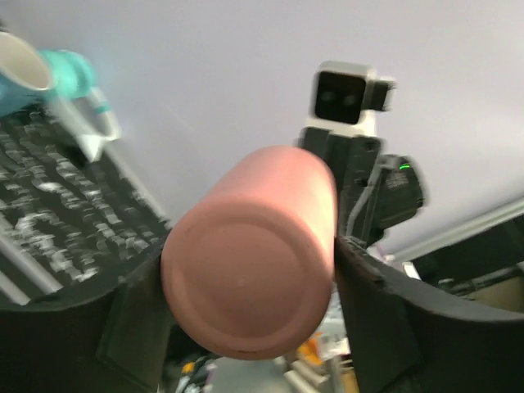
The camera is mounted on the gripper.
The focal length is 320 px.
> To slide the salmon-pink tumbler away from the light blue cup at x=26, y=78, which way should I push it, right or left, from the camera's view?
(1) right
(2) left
(1) right
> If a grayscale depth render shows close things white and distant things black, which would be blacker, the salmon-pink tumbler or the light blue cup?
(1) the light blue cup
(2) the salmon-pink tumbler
(1) the light blue cup
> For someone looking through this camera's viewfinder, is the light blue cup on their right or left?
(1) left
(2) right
(1) left
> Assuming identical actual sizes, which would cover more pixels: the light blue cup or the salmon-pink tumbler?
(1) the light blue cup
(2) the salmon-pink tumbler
(2) the salmon-pink tumbler
